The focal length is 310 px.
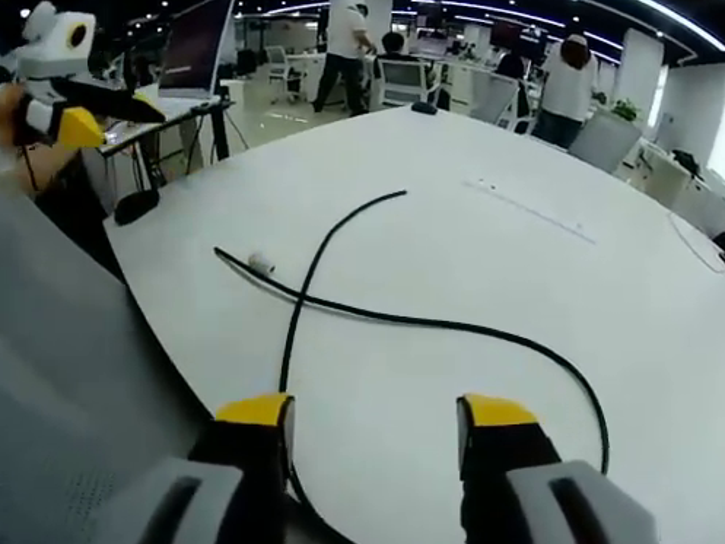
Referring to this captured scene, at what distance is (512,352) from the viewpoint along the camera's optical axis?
287mm

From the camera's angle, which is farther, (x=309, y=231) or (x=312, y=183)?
(x=312, y=183)

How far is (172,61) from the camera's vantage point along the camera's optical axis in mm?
527

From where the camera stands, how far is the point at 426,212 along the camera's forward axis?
477 mm

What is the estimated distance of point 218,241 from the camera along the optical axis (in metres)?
0.400

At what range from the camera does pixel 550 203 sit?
1.796ft

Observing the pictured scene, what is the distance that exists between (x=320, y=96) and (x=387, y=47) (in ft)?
4.783

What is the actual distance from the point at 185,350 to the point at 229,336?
5.1cm

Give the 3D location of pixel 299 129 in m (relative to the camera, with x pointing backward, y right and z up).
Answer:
(-3.105, -0.712, 1.578)

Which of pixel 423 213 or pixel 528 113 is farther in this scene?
pixel 528 113

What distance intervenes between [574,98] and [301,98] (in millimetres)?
3801

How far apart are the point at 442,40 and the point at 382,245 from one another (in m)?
3.633

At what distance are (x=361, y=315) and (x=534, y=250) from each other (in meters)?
0.294

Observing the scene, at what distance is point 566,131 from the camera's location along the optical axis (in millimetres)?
1911

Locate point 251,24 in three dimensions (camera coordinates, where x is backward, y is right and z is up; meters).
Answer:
(-3.967, -2.106, 4.472)

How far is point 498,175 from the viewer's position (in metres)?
0.619

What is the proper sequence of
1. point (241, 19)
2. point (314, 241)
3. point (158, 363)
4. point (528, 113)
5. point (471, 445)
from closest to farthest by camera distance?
point (471, 445)
point (158, 363)
point (314, 241)
point (528, 113)
point (241, 19)

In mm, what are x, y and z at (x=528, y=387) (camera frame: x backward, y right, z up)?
(-255, 161, -115)

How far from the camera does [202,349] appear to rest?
273mm

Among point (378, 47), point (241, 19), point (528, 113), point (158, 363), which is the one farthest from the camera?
point (241, 19)

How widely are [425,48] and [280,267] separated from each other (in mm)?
3689

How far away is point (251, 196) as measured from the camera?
494mm
